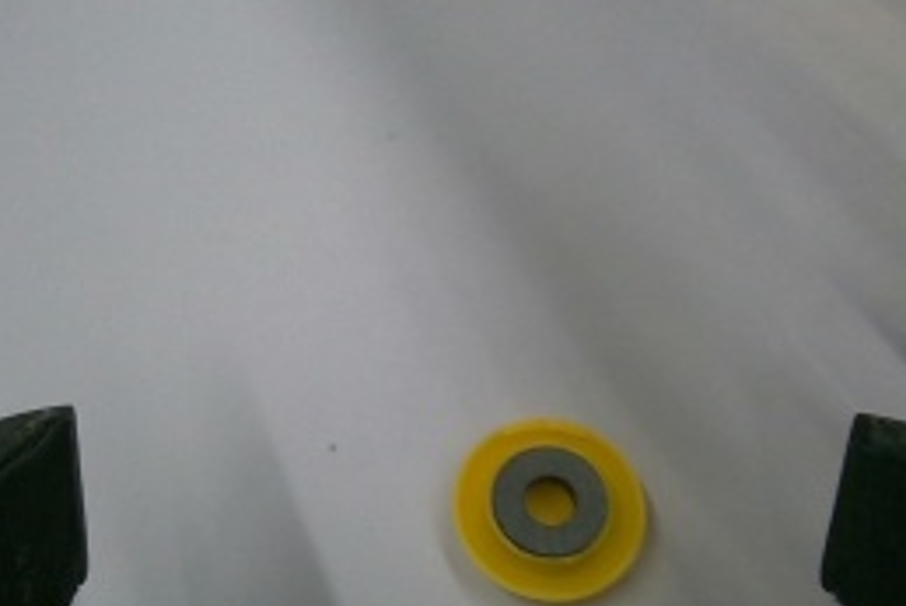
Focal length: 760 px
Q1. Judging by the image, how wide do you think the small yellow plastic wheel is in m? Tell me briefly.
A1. roughly 0.029 m

